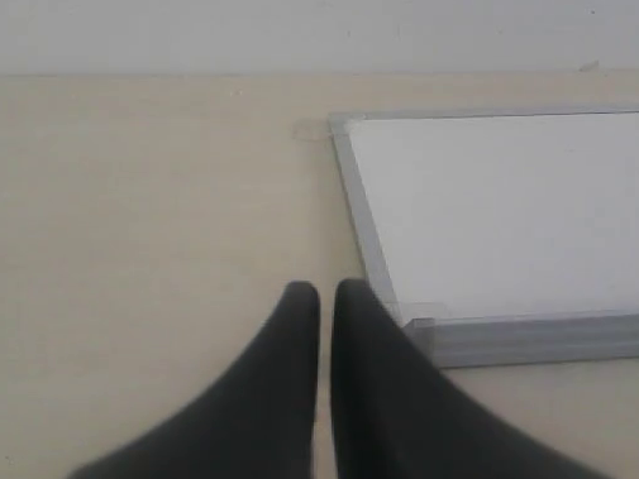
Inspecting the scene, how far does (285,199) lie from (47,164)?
0.671ft

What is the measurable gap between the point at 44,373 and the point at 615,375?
1.010 feet

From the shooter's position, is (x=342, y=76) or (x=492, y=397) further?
(x=342, y=76)

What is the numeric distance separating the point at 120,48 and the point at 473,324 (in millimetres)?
482

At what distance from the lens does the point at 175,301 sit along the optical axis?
15.41 inches

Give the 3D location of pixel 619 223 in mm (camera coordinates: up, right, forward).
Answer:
(12, 218, 454)

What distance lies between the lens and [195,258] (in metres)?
0.423

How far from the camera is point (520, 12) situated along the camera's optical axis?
0.646m

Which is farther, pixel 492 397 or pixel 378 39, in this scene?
pixel 378 39

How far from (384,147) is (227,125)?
0.150 metres

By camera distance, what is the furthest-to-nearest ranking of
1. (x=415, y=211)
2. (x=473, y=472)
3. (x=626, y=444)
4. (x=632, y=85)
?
(x=632, y=85) → (x=415, y=211) → (x=626, y=444) → (x=473, y=472)

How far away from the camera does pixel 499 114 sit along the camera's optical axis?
1.971 feet

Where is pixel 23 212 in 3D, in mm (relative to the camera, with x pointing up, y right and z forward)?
(20, -218, 466)

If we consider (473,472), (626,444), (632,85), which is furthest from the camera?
(632,85)

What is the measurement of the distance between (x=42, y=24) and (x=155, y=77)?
4.68 inches

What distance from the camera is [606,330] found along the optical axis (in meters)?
0.363

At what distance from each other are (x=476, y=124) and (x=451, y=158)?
0.075 m

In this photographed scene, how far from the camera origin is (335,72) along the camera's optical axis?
68.2 centimetres

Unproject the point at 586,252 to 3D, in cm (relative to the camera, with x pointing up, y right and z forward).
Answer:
(-0.8, 18.2, 42.6)

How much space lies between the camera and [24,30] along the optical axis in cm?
63.0

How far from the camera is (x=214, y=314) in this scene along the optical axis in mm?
382

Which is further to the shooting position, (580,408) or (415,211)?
(415,211)

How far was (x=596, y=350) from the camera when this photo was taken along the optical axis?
1.170 feet
